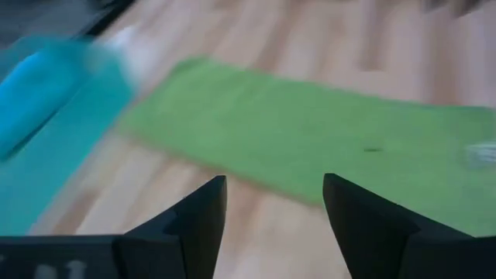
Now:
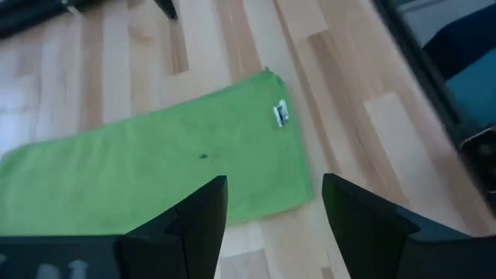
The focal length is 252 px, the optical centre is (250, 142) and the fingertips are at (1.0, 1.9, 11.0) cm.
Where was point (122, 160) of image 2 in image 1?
[282, 110]
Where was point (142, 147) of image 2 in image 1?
[307, 110]
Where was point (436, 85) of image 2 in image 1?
out of view
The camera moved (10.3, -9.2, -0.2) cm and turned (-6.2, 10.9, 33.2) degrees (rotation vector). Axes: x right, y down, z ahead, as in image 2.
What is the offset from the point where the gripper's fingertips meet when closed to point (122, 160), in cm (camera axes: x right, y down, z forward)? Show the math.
Match in image 1: (282, 110)
Lens distortion: small
Without the rotation = (282, 110) rotated by (6.2, -10.9, -33.2) degrees = (206, 84)
Shift in x = 206 - 122 = 84 px
Pixels from centre = 206 - 250 = -44 px
Depth = (focal length × move right - pixels from centre × move ahead) / shift = (252 × 10.3 - (-44) × (-0.2)) / 84 = (2595.6 - 8.8) / 84 = 2586.8 / 84 = 30.8 cm
Right of the camera ≈ -15.8 cm
Down from the camera ≈ 2.2 cm
Offset = (right, down, depth) - fingertips = (-15.8, 2.2, 30.8) - (1.0, 1.9, 11.0) = (-16.8, 0.3, 19.8) cm
Is that point where the fingertips would close? no
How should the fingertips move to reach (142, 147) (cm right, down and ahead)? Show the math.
Match in image 1: (307, 110)
Lens distortion: small
Without the rotation = (307, 110) rotated by (6.2, -10.9, -33.2) degrees = (227, 71)
Shift in x = 227 - 142 = 85 px
Pixels from centre = 227 - 250 = -23 px
Depth = (focal length × move right - pixels from centre × move ahead) / shift = (252 × 10.3 - (-23) × (-0.2)) / 85 = (2595.6 - 4.6) / 85 = 2591 / 85 = 30.5 cm
Right of the camera = (x - centre x) × depth / focal length = (142 - 250) × 30.5 / 252 = -13.1 cm
Down from the camera = (y - centre y) × depth / focal length = (147 - 142) × 30.5 / 252 = 0.6 cm
Offset = (right, down, depth) - fingertips = (-13.1, 0.6, 30.5) - (1.0, 1.9, 11.0) = (-14.1, -1.3, 19.5) cm
Is that point where the fingertips would close? no
